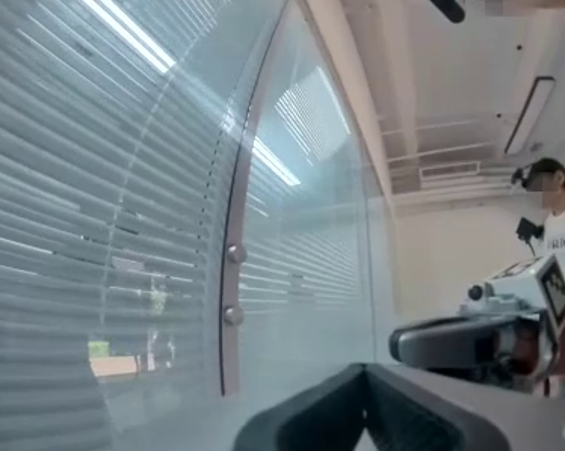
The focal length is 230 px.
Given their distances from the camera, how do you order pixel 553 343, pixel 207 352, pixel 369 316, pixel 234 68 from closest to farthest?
pixel 553 343, pixel 207 352, pixel 234 68, pixel 369 316

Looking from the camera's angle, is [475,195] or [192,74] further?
[475,195]

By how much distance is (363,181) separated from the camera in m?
1.635

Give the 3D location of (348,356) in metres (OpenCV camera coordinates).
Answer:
(0.235, 0.518, 0.780)

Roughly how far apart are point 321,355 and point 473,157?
4.595m

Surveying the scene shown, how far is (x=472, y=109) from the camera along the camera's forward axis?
2435mm

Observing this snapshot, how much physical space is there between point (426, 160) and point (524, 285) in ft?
14.611

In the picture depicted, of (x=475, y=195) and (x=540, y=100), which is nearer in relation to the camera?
(x=540, y=100)

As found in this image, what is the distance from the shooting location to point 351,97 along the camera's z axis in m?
1.524

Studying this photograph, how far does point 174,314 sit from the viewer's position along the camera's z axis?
292 mm

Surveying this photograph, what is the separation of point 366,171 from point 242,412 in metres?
1.866

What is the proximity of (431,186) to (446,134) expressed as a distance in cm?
91.7

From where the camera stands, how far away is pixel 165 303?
286 millimetres

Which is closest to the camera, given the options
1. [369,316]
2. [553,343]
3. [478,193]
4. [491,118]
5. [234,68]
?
[553,343]

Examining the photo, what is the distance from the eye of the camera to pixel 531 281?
0.114 meters

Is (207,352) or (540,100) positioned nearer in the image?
(207,352)

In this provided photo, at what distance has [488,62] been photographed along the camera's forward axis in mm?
1763

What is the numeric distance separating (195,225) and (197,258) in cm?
4.9

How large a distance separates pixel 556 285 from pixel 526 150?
4776mm

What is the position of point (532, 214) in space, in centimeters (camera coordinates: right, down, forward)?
(436.2, -34.2, 252.9)

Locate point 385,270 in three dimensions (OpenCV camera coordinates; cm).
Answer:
(93.3, 41.2, 190.4)

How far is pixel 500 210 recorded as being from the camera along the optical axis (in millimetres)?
2887

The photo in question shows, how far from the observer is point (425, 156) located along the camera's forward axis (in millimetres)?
3539
